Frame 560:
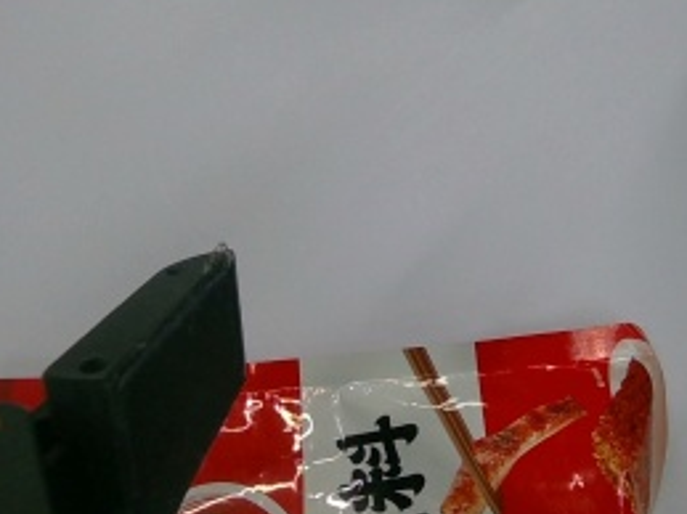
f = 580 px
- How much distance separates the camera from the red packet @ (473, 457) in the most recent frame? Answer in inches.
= 6.5
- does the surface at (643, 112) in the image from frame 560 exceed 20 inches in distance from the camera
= Nope.
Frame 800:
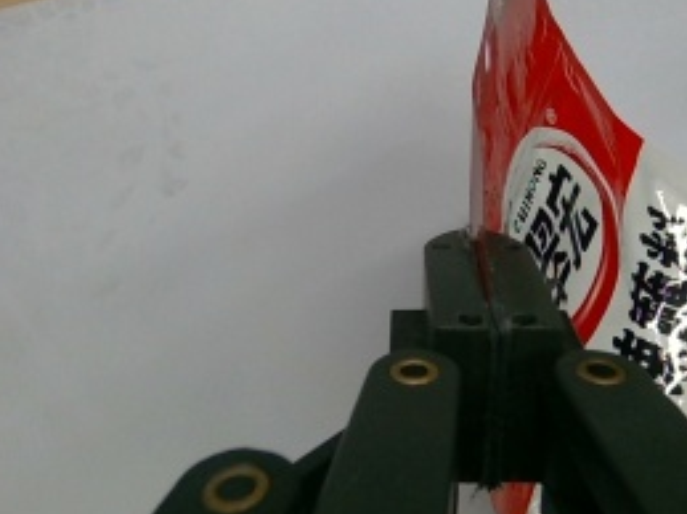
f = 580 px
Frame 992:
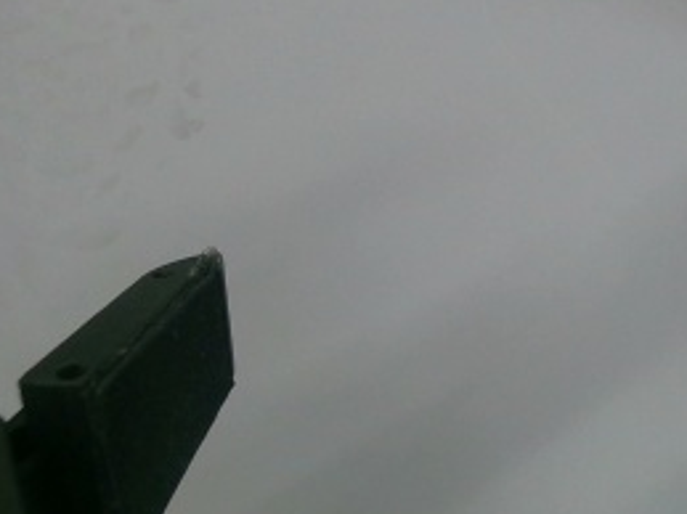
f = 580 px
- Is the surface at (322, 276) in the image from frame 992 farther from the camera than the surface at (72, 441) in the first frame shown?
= Yep.
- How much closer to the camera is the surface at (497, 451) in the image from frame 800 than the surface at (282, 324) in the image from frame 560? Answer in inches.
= 5.1
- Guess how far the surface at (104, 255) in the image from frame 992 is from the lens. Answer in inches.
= 8.0
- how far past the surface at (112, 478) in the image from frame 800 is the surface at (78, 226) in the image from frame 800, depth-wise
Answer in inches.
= 2.4
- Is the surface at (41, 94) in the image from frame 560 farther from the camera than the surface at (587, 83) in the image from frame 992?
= Yep.
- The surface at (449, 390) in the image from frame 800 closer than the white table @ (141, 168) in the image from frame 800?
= Yep.
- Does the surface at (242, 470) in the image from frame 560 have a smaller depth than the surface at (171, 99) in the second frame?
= Yep.
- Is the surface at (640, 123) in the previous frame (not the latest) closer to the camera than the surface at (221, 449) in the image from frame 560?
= Nope.
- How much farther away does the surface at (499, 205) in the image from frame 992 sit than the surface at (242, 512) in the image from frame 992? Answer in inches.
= 1.8
